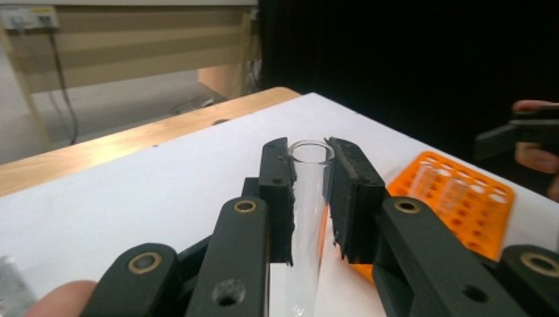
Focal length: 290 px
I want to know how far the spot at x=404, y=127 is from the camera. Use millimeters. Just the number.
1204
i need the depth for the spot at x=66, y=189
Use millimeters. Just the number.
350
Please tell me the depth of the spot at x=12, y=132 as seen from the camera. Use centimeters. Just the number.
156.9
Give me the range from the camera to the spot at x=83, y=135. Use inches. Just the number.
63.0
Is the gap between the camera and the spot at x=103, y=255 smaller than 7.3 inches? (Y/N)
N
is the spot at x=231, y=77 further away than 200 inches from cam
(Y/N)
N
